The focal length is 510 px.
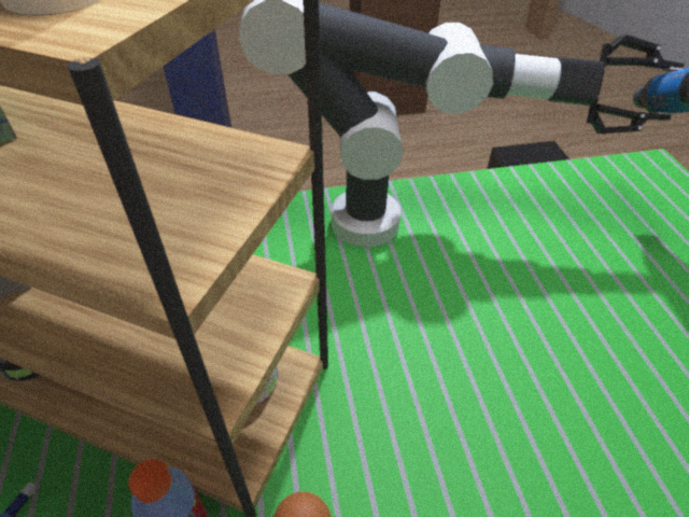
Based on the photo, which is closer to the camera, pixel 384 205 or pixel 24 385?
pixel 24 385

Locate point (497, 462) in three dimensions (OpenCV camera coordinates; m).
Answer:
(0.165, 0.220, 0.551)

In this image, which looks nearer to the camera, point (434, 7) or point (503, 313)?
point (503, 313)

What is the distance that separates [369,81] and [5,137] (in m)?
2.082

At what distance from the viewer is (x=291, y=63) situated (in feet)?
1.880

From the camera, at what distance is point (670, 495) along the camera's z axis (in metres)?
0.528

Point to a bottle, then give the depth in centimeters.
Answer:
(664, 93), 63.5 centimeters

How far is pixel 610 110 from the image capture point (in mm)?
658

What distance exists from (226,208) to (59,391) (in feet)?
1.268

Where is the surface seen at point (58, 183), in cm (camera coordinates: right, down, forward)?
(-20.7, -5.4, 37.0)

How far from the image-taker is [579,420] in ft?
1.919

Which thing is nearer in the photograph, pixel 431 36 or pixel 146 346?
pixel 146 346

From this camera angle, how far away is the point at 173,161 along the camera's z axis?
0.390 meters

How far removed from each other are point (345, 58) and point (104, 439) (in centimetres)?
50.1

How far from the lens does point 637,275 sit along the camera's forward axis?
2.434ft

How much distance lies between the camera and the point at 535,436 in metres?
0.571

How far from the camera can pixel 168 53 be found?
0.214 metres

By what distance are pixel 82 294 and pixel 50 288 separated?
0.028m
